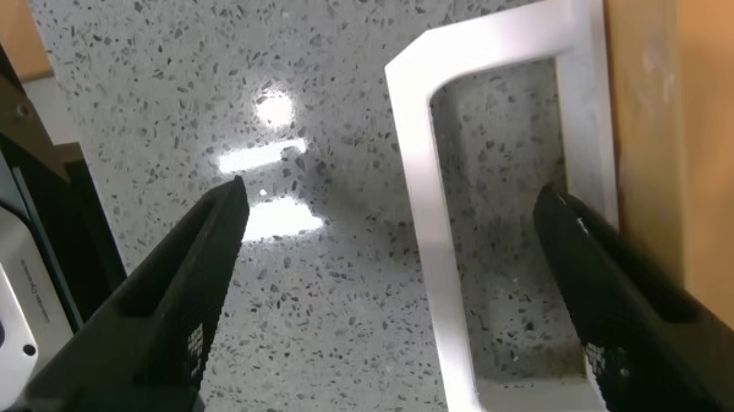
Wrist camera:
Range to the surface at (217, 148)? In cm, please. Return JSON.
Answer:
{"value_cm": 16.5}
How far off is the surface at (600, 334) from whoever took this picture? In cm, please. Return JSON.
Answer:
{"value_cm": 9.0}
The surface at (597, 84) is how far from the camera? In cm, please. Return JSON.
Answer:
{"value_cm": 10.4}
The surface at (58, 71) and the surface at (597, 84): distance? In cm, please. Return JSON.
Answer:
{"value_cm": 20.1}
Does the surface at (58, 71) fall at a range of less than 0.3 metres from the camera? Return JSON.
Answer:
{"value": true}
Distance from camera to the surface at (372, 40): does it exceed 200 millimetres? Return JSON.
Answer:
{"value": false}
